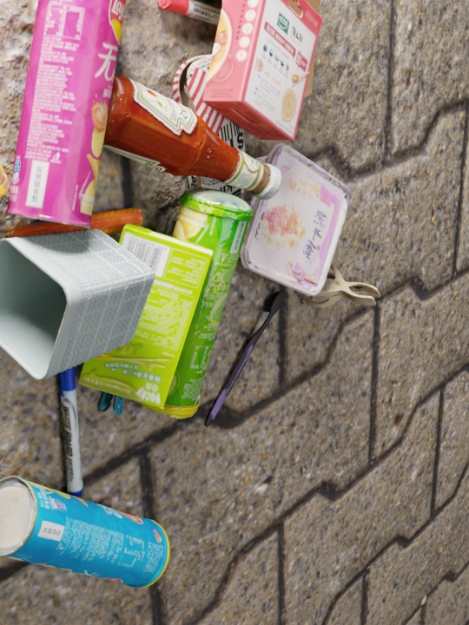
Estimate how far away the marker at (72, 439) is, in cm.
75.8
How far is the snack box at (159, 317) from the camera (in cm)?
73.5
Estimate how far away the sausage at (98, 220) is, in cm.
70.5
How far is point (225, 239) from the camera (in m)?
0.744
